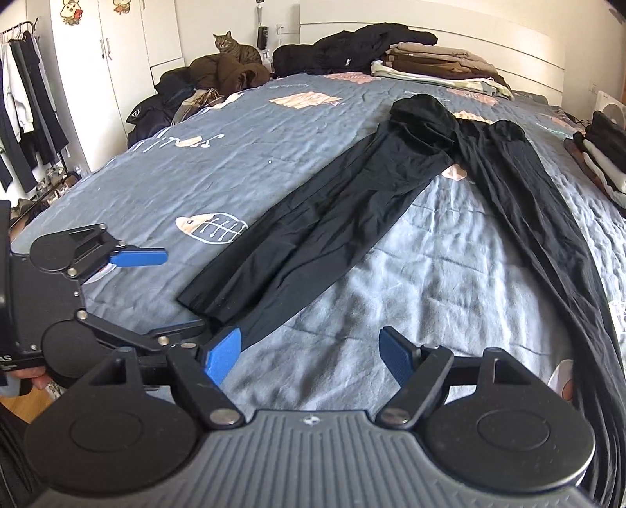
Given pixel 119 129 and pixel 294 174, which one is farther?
pixel 119 129

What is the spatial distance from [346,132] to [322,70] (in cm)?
89.0

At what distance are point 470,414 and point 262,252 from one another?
0.800 feet

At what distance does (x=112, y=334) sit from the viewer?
15.5 centimetres

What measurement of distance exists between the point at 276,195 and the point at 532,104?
5.124ft

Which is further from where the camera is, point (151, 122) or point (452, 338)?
point (151, 122)

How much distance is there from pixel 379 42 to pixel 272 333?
55.01 inches

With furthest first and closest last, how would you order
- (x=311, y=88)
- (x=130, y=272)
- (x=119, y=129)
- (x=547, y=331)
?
(x=119, y=129) → (x=311, y=88) → (x=130, y=272) → (x=547, y=331)

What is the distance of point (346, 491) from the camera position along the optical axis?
3.7 centimetres

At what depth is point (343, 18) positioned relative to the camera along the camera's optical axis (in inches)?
50.23

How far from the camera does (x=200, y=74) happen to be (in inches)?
41.37

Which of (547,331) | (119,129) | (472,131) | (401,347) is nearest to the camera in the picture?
(401,347)

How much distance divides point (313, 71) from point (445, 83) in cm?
63.2

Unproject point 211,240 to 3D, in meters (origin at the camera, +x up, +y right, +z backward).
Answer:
(0.026, -0.119, -0.334)

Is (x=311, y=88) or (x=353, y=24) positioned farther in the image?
(x=353, y=24)

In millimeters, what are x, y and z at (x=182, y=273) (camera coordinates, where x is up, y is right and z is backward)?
(-13, -139, -296)

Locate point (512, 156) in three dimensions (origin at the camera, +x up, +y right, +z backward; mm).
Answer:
(215, 416, -461)

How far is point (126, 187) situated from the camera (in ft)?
1.501

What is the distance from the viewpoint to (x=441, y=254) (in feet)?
0.990

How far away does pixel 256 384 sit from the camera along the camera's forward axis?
210mm

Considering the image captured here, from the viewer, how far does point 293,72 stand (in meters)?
1.247

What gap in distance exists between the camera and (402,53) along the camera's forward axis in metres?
1.039

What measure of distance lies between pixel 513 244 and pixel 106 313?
493mm
